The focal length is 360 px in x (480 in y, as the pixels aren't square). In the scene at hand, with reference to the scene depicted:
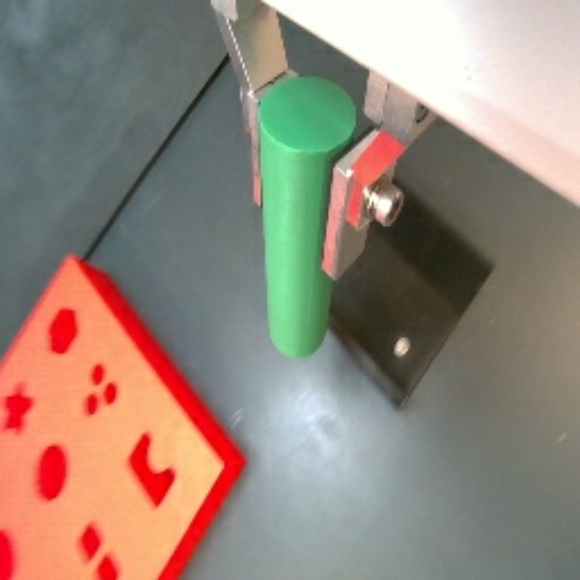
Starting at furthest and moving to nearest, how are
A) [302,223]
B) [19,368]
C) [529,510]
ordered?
[19,368], [529,510], [302,223]

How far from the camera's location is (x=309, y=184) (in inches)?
4.78

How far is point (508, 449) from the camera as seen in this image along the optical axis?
0.857 feet

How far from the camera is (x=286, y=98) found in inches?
5.02

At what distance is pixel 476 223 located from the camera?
299 mm

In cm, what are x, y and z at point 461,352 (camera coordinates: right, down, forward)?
(14.3, 3.6, 28.3)

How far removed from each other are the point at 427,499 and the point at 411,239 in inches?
6.06

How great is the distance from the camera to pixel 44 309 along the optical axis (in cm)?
34.8

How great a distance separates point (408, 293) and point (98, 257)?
1.110ft

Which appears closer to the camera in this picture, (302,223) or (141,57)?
(302,223)

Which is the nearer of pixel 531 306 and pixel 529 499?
pixel 529 499

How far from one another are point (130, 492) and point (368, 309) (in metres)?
0.23

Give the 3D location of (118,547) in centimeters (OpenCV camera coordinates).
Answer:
(-13.0, 15.2, 27.9)

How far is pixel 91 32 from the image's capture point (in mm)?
356

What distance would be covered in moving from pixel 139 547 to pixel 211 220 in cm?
23.1

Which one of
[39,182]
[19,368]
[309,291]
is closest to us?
[309,291]

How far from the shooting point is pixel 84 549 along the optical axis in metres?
0.29

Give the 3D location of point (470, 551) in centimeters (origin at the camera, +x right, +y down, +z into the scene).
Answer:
(13.6, 14.2, 25.6)

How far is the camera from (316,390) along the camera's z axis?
0.31 meters

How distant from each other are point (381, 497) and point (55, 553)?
271mm

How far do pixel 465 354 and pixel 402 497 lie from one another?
98 mm

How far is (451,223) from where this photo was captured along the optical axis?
30.5 centimetres

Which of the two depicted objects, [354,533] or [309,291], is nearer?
[309,291]
